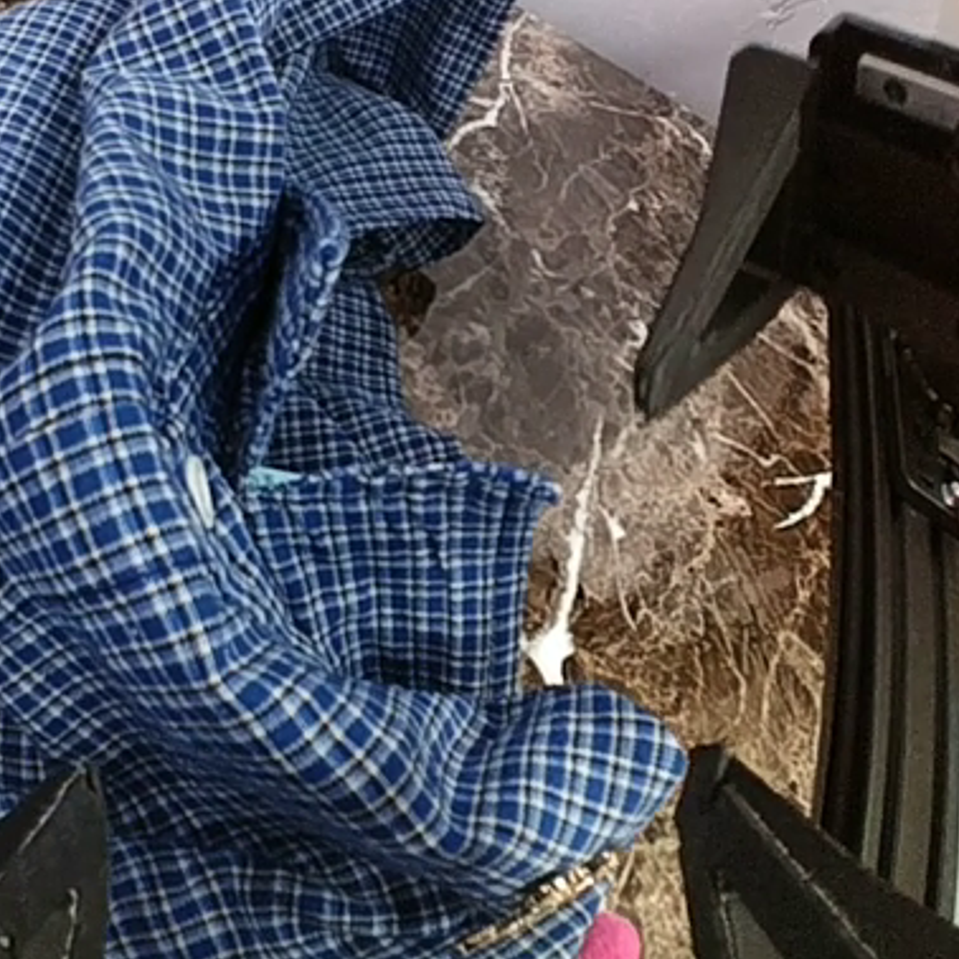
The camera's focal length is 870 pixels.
Taken left-right from the claw, the garment at (52, 328) is located 1.9 in left.
Seen from the wrist camera, the garment at (52, 328) sits off the gripper axis vertically, at 1.6 in up.
Measured along the approach axis, the fingertips are short of the garment at (52, 328) by 2.1 in.
